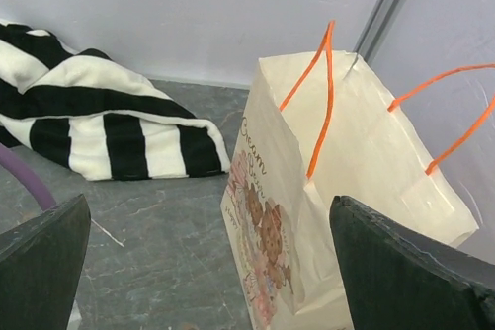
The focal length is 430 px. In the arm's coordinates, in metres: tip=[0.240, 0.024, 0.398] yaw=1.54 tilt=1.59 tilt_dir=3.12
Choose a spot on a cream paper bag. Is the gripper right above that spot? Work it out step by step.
Cream paper bag: pixel (349, 185)
Going straight down, the gripper lands: below the picture
Gap right in the picture ≈ 0.172 m
Gap up in the picture ≈ 0.179 m
Picture right, in the arm's axes = (cos(yaw), sin(yaw)) = (cos(1.54), sin(1.54)) = (0.031, 1.000)
Picture up, in the arm's axes = (-sin(yaw), cos(yaw)) = (-1.000, 0.031)
Move = gap right · picture right + gap up · picture up = 0.172 · (0.031, 1.000) + 0.179 · (-1.000, 0.031) = (-0.174, 0.178) m
New position = tip + move = (0.240, 0.024) + (-0.174, 0.178) = (0.066, 0.202) m
Distance to move = √((-0.174)² + 0.178²) = 0.249 m
Lined up (within 0.02 m)? 0.249 ≥ 0.02, so no
